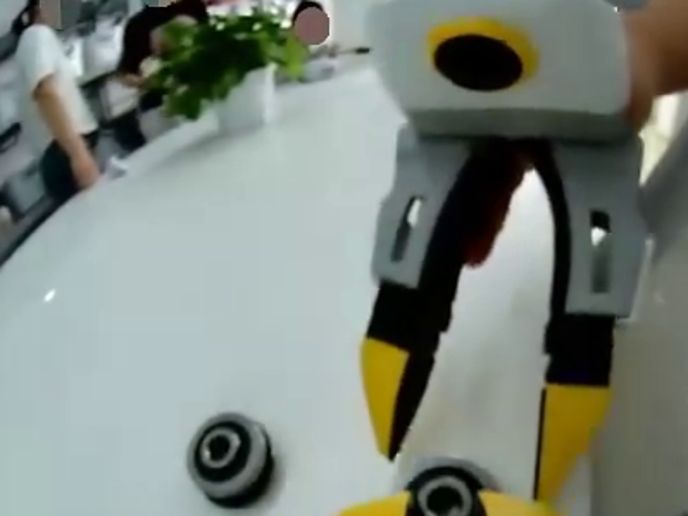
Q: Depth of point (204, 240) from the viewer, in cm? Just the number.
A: 35
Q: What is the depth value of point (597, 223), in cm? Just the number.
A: 9
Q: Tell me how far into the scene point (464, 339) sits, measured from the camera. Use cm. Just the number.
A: 19
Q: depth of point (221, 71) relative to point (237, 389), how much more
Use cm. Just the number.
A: 45
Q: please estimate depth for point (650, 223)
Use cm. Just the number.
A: 16
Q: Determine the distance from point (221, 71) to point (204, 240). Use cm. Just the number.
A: 47
